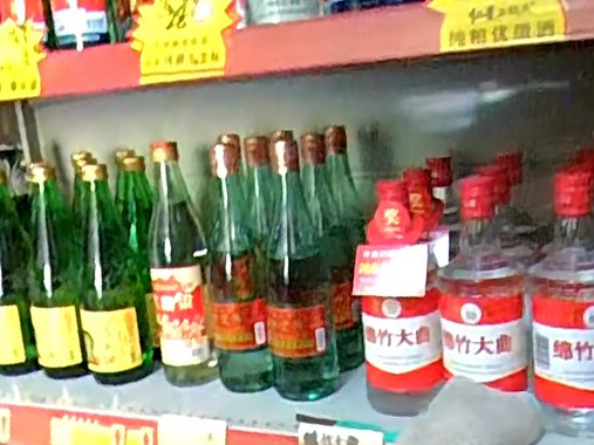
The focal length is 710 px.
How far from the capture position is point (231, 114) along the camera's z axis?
1.004 metres

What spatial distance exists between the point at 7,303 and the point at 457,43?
24.16 inches

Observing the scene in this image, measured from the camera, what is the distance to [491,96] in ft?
3.486

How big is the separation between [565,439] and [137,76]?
1.623 ft

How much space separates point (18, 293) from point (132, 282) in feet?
0.489

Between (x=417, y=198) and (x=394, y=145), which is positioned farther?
(x=394, y=145)

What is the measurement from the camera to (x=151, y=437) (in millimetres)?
679

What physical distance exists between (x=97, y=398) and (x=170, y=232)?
0.720 ft

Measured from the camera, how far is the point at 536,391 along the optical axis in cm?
60.5

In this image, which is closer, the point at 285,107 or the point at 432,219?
the point at 432,219

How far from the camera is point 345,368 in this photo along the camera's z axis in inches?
30.77

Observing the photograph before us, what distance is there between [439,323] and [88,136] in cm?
70.6

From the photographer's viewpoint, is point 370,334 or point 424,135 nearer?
point 370,334

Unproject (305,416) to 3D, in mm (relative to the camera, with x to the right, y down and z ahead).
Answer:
(8, 188, 688)

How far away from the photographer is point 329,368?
77.8cm

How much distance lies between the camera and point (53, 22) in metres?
0.767

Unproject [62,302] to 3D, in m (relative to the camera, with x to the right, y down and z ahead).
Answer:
(-0.279, 0.096, 0.856)

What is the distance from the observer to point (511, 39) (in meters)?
0.532

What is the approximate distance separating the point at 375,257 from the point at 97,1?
390mm

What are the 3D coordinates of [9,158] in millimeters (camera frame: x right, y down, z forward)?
(-417, -93, 1046)

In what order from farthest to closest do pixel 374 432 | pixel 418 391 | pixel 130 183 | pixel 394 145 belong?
pixel 394 145 > pixel 130 183 > pixel 418 391 > pixel 374 432

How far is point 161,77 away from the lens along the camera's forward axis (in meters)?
0.645

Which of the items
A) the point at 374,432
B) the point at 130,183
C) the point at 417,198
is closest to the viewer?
the point at 374,432
